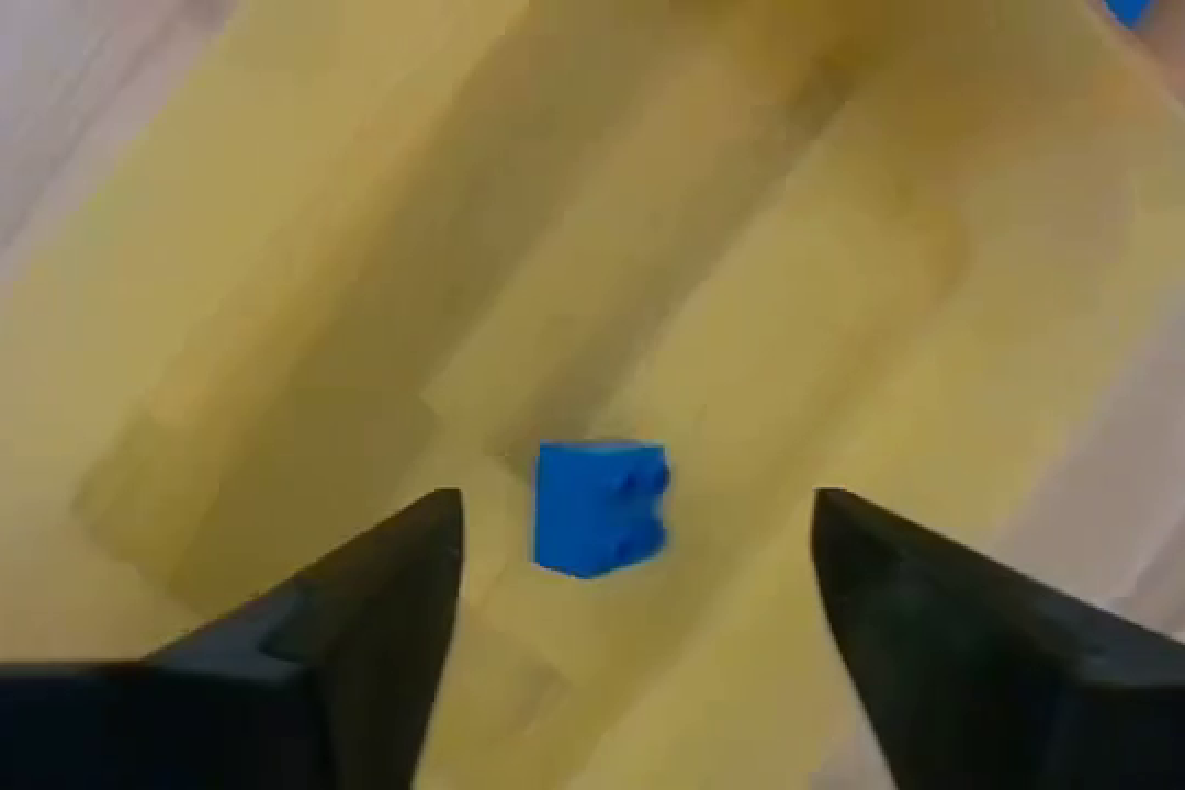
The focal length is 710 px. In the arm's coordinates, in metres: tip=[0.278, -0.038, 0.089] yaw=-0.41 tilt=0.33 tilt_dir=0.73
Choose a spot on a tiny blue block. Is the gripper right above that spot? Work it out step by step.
Tiny blue block: pixel (597, 510)
Where the gripper would land: (579, 461)
Gap right in the image ≈ 0.004 m
Gap up in the image ≈ -0.012 m
Image right, in the arm's axes = (cos(yaw), sin(yaw)) = (cos(-0.41), sin(-0.41)) = (0.917, -0.399)
Image up, in the arm's axes = (-sin(yaw), cos(yaw)) = (0.399, 0.917)
Move = gap right × image right + gap up × image up = 0.004 × (0.917, -0.399) + (-0.012) × (0.399, 0.917) = (-0.001, -0.013) m
New position = tip + move = (0.278, -0.038) + (-0.001, -0.013) = (0.277, -0.051) m
Distance to move = √((-0.001)² + (-0.013)²) = 0.013 m
Lined up (within 0.02 m)? 0.013 < 0.02, so yes
